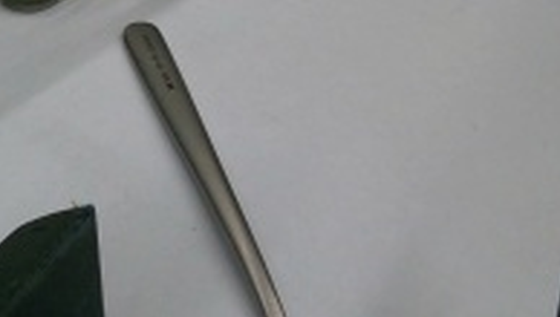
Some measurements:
Verify: the spot at (x=411, y=90) has smaller depth from the camera than the fork at (x=235, y=223). (Y/N)
N
Is the spot at (x=541, y=21) further away from the camera than the spot at (x=258, y=64)? (Y/N)
Y
Distance of the spot at (x=119, y=7) from camera < 100 mm? (Y/N)
N
Determine whether the spot at (x=405, y=197) is positioned at a distance of less than 280 mm from the camera. (Y/N)
Y
How far is it from the spot at (x=258, y=64) over to the fork at (x=235, y=223), in mm?
Around 71 mm.
